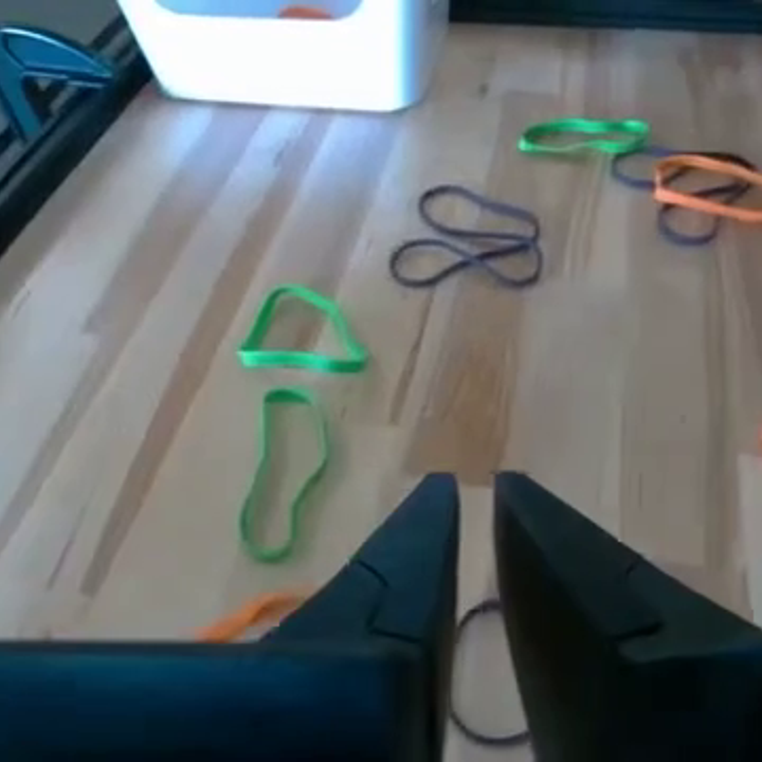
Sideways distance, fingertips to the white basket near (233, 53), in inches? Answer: 4.8 inches to the left
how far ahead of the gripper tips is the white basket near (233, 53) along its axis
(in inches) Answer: Around 13.8 inches
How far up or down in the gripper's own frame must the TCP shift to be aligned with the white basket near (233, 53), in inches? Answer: 4.1 inches up
